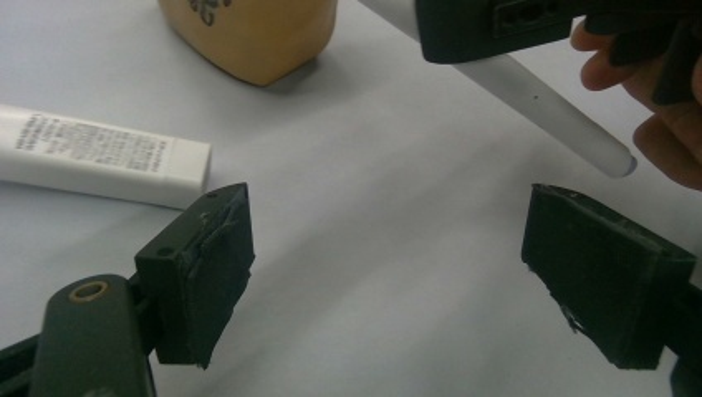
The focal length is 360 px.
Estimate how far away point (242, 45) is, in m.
0.15
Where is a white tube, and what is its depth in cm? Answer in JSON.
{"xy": [65, 153], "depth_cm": 10.9}
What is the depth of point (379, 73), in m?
0.20
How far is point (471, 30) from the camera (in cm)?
9.3
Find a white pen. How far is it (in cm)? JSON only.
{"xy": [499, 73], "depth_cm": 11.2}
